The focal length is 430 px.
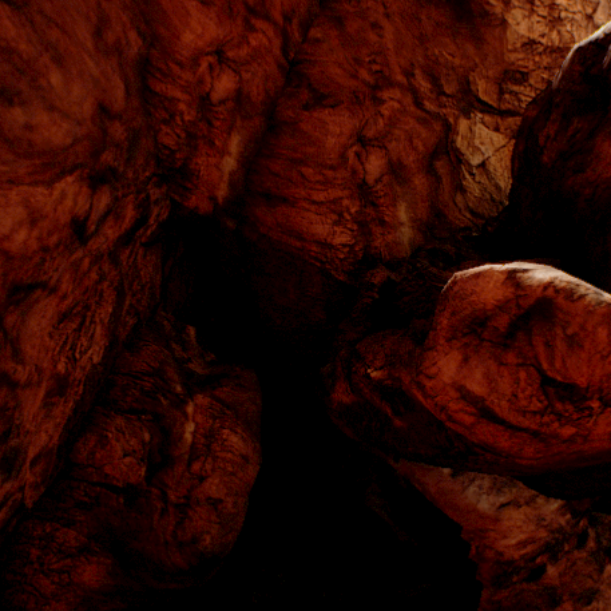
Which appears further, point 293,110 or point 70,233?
point 293,110

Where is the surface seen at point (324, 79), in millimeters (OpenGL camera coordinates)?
(637, 6813, -13221)

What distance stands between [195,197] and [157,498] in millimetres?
9339

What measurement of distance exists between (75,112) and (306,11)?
754 centimetres

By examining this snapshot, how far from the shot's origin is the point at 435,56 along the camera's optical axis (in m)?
13.1

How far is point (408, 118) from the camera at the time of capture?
13.4 meters

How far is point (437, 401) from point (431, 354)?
2.84 feet

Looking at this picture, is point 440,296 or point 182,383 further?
point 182,383

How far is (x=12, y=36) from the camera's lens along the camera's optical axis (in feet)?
29.3

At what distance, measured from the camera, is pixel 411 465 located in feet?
42.7

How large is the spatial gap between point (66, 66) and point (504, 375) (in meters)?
10.7

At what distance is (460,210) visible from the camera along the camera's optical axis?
14601 millimetres

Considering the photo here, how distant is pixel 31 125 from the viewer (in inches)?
362

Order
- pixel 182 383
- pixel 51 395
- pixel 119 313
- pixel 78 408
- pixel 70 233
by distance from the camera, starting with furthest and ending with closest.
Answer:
pixel 182 383 > pixel 119 313 > pixel 78 408 > pixel 51 395 > pixel 70 233

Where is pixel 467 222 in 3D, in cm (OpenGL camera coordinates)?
(575, 290, -1470)

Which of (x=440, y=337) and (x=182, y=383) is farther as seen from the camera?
(x=182, y=383)

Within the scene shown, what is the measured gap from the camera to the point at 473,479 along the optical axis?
12070 millimetres

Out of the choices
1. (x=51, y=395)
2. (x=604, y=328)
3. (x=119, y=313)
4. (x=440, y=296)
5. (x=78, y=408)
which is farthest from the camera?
(x=119, y=313)

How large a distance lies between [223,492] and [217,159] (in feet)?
34.0

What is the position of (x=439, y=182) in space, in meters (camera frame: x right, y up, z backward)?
(4.52, 4.09, -14.08)

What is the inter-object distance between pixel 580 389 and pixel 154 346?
1231cm

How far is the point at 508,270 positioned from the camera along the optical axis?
20.3 ft

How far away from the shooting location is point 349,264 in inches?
555
